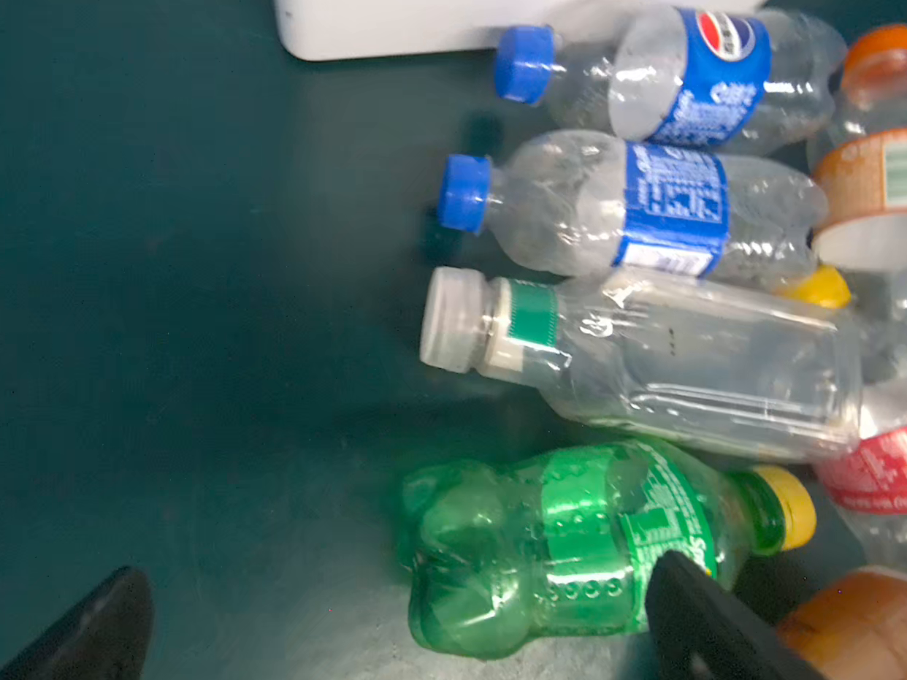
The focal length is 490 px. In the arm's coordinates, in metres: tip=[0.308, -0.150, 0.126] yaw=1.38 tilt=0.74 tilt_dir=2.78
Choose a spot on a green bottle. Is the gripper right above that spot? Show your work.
Green bottle: pixel (541, 540)
Where the gripper would land: (346, 503)
Gap right in the picture ≈ 0.062 m
Gap up in the picture ≈ -0.007 m
Picture right, in the arm's axes = (cos(yaw), sin(yaw)) = (cos(1.38), sin(1.38)) = (0.190, 0.982)
Picture up, in the arm's axes = (-sin(yaw), cos(yaw)) = (-0.982, 0.190)
Move = gap right × picture right + gap up × picture up = 0.062 × (0.190, 0.982) + (-0.007) × (-0.982, 0.190) = (0.019, 0.060) m
Goal = tip + move = (0.308, -0.150) + (0.019, 0.060) = (0.327, -0.090) m
Length of the move = √(0.019² + 0.060²) = 0.063 m
Lined up (within 0.02 m)? 0.063 ≥ 0.02, so no
